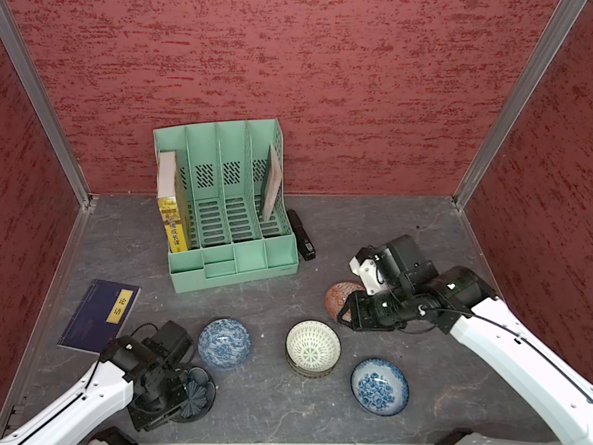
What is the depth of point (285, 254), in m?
1.069
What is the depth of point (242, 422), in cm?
82.3
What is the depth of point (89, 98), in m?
1.006
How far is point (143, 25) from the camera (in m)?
0.869
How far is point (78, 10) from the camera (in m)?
0.845
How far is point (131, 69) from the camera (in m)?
0.948
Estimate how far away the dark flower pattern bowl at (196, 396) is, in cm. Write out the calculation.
Opposite edges: (189, 422), (203, 369)
Real size ~ 10.9 cm
Size in the image = sqrt((203 - 189)**2 + (422 - 369)**2) = 55 px
Focal length ~ 390 px
Depth = focal length * real size / size in the image = 390 * 10.9 / 55 = 77.3 cm
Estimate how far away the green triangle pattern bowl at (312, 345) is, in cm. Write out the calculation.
Opposite edges: (293, 326), (331, 364)
Real size ~ 11.4 cm
Size in the image = sqrt((331 - 293)**2 + (364 - 326)**2) = 54 px
Depth = focal length * real size / size in the image = 390 * 11.4 / 54 = 82.3 cm
